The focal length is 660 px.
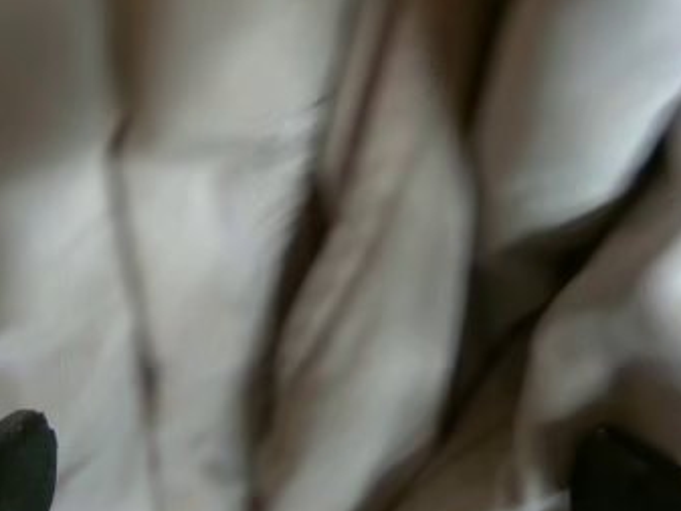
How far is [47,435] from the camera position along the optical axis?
9.5cm

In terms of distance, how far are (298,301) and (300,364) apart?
0.036 ft

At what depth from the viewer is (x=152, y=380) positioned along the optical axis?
12.9cm

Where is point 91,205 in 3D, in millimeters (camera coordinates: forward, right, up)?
(112, -43, 9)

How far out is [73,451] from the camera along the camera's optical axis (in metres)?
0.128

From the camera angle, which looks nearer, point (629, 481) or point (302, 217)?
point (629, 481)

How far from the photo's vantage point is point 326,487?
12.1cm

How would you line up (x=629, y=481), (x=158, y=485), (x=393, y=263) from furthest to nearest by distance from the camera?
(x=158, y=485), (x=393, y=263), (x=629, y=481)

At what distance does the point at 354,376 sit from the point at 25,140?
67 millimetres

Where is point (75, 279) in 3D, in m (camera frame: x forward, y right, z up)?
(0.115, -0.047, -0.004)

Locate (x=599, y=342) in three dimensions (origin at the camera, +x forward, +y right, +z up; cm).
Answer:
(9.2, 3.5, -1.2)

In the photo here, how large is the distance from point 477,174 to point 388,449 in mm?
51

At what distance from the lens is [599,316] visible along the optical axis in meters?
0.091

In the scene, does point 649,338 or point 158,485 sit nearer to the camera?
point 649,338

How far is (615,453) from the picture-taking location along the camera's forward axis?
3.41 inches

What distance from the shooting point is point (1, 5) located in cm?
9.5

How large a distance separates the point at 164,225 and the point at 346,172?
0.034 metres

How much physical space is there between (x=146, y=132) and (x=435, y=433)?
7.1 cm

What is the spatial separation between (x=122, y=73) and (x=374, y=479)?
8.2 centimetres

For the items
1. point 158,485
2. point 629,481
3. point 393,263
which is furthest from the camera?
point 158,485

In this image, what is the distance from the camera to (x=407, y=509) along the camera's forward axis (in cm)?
11.9

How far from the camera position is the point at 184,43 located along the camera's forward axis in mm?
102

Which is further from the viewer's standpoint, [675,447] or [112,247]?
[112,247]
